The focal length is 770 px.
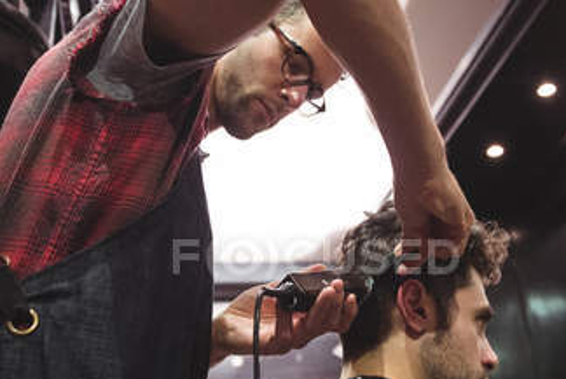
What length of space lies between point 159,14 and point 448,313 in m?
1.04

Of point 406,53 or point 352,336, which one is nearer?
point 406,53

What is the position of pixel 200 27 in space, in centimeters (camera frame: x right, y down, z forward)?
(-9, -18, 83)

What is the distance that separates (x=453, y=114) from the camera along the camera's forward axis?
419 cm

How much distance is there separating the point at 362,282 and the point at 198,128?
18.7 inches

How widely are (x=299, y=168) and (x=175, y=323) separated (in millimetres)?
4868

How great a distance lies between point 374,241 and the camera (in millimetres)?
1692

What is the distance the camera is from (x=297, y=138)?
5.34m

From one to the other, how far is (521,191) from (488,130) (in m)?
0.84

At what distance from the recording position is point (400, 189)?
2.97 ft

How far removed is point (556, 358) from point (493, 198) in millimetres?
1065

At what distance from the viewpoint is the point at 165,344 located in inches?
35.1

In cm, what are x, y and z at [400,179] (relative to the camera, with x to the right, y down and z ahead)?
(14, -1, 89)

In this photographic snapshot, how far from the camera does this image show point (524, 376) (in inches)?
188

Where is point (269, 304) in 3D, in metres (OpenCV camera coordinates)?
(-0.02, 0.21, 1.39)

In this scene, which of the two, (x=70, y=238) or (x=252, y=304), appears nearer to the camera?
(x=70, y=238)

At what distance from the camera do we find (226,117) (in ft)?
3.75

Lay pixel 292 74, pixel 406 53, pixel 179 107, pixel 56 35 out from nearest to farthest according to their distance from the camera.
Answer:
pixel 406 53 < pixel 179 107 < pixel 292 74 < pixel 56 35

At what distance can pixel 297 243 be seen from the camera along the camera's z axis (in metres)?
7.21

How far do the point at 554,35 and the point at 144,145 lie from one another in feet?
9.61

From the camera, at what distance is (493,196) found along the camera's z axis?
497cm

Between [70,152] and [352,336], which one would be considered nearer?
[70,152]

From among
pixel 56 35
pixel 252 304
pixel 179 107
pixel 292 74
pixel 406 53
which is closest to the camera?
pixel 406 53
